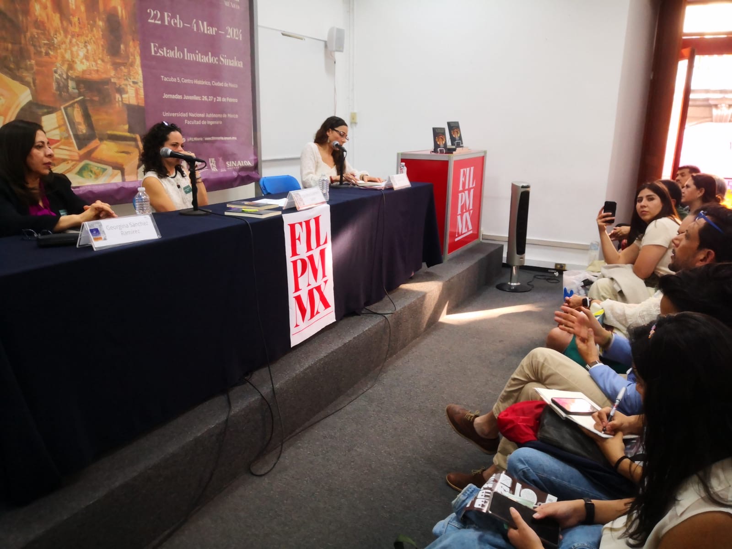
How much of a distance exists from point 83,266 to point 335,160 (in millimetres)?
2298

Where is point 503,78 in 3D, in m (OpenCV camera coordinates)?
(1.23, -1.76, 4.64)

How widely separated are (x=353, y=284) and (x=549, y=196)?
2.73m

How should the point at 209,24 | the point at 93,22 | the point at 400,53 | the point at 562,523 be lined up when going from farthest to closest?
the point at 400,53 > the point at 209,24 > the point at 93,22 > the point at 562,523

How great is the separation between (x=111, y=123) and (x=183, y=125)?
57 centimetres

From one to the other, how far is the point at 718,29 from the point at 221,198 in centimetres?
498

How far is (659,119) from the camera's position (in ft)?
16.6

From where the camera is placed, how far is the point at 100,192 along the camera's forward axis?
9.89 feet

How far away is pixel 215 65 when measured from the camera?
3668 millimetres

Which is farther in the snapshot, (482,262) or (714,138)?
(714,138)

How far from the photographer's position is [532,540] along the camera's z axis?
3.46 ft

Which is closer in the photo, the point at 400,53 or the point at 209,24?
the point at 209,24

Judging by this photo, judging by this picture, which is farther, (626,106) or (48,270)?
(626,106)

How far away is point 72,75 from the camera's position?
110 inches

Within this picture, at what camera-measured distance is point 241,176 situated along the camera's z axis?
4031 millimetres

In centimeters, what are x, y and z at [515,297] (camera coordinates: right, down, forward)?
(118, 18, 409)

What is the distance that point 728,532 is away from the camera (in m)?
0.75

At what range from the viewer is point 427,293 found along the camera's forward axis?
3252 mm

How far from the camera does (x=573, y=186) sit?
4.58 meters

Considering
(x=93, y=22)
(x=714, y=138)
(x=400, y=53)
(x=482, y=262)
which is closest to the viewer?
(x=93, y=22)

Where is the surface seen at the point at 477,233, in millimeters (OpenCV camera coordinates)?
(1018, -373, 4699)

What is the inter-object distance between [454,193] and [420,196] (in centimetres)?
66

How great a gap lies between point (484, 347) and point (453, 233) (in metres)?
1.22
